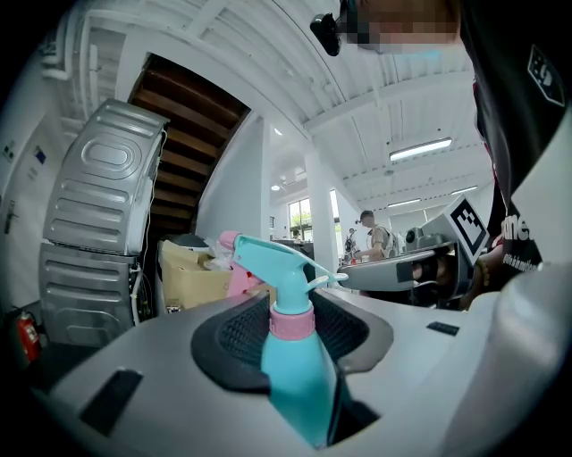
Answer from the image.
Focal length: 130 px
camera to the surface at (332, 221) distance pls
In centimeters, please.
Answer:
approximately 173 cm
From the camera's viewpoint, is the surface at (244, 231) closer in than the surface at (361, 174)? Reply YES or NO.
Answer:
YES
From the surface at (332, 221), how far is the surface at (244, 231), in centimeters?
Answer:
approximately 114 cm
Compare the depth of the surface at (180, 134) and the surface at (280, 170). Which is farther?
Answer:
the surface at (280, 170)
Measure how much further back the surface at (295, 213) is relative to the surface at (254, 114). In centimeters, please.
Answer:
approximately 295 cm
